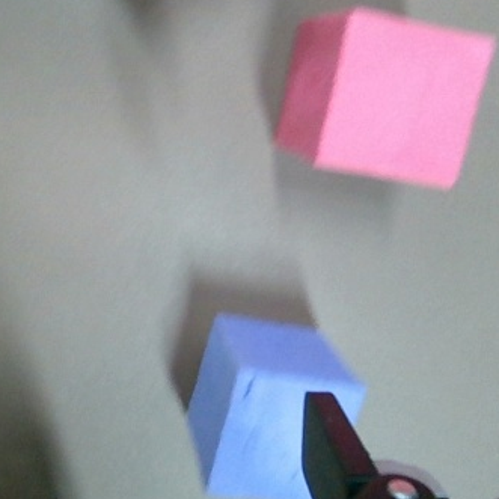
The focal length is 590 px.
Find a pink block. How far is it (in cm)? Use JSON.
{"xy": [383, 92], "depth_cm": 22.1}
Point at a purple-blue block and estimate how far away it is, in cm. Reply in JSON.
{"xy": [260, 367], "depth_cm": 25.4}
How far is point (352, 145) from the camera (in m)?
0.225
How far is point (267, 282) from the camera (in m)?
0.300
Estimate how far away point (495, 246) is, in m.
0.309
